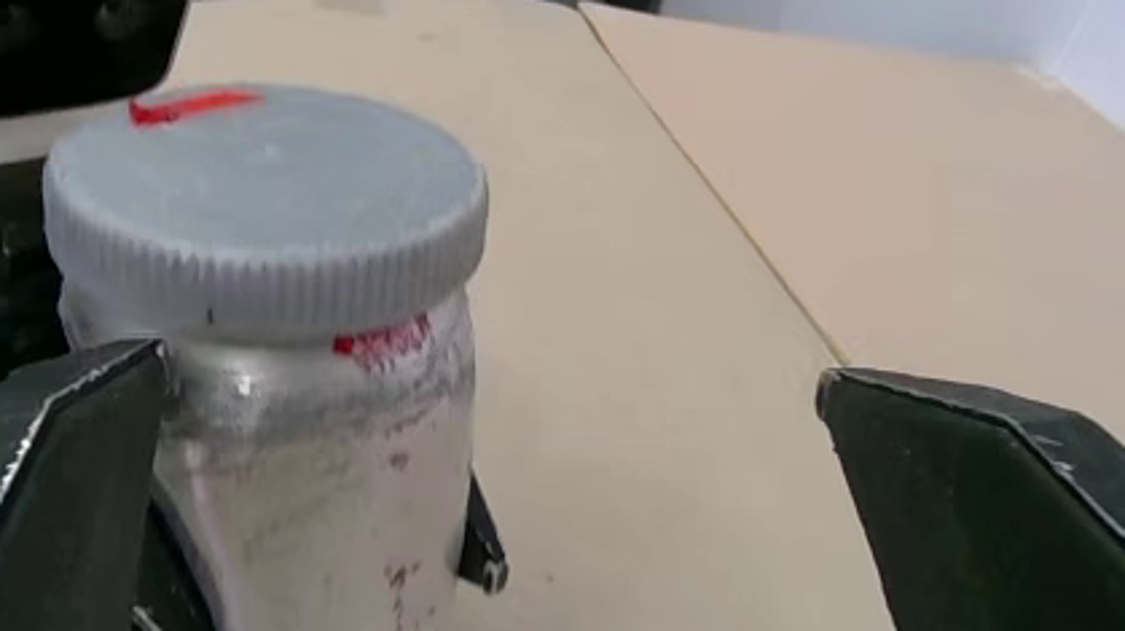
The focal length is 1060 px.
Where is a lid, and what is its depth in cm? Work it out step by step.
Location: (267, 210)
Opposite edges: (46, 216), (487, 216)
Size in pixels = 487 - 46 = 441 px
Actual size ≈ 5.1 cm
Depth = focal length × actual size / size in pixels = 1060 × 5.1 / 441 = 12.3 cm
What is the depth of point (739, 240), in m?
0.49
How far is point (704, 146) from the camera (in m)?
0.57
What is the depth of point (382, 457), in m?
0.12
